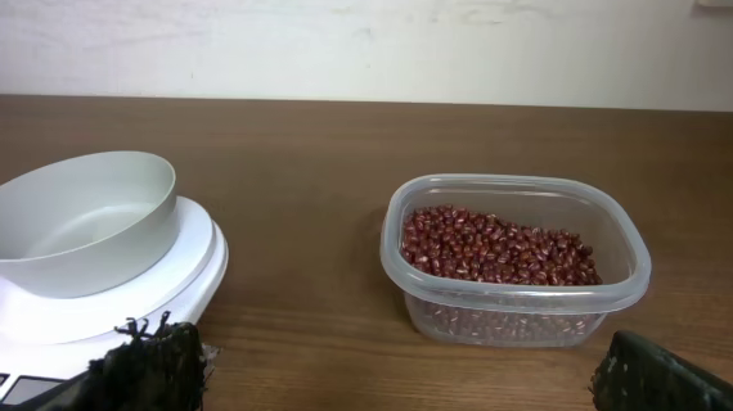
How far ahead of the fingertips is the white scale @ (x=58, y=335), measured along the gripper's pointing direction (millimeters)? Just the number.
118

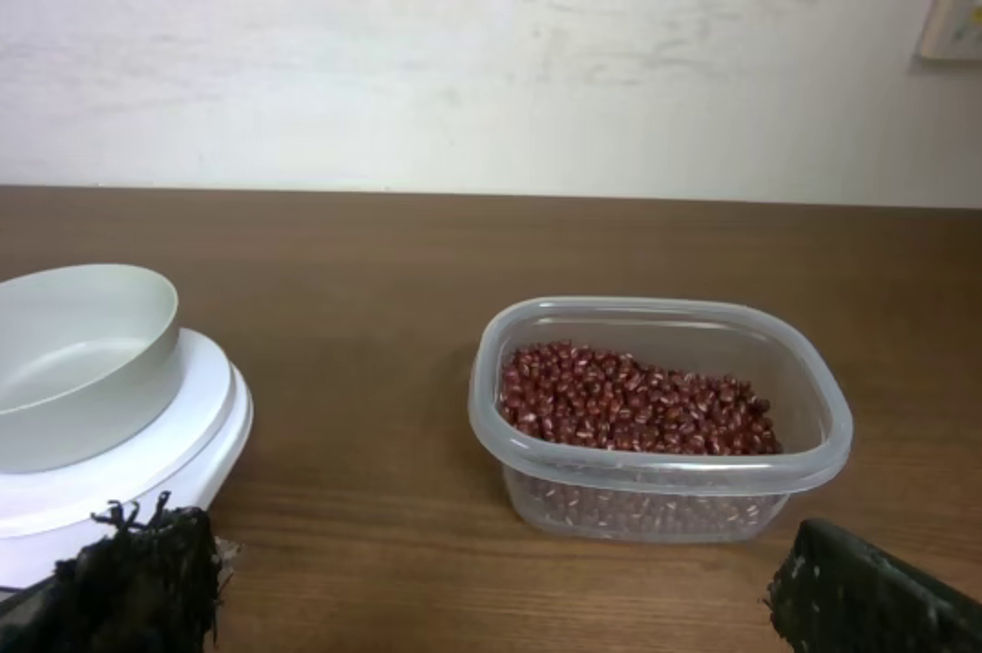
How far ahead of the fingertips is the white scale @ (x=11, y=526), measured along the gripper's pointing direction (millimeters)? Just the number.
118

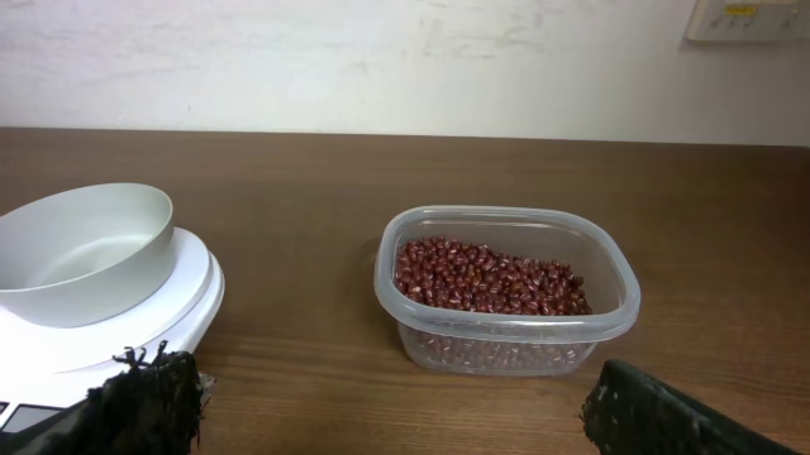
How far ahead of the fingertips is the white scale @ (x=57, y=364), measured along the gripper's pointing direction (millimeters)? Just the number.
118

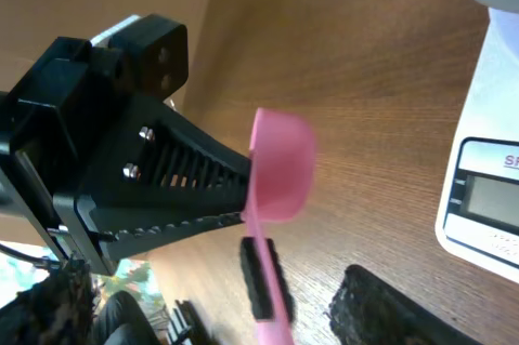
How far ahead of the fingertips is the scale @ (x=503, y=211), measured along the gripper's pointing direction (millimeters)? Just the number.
67

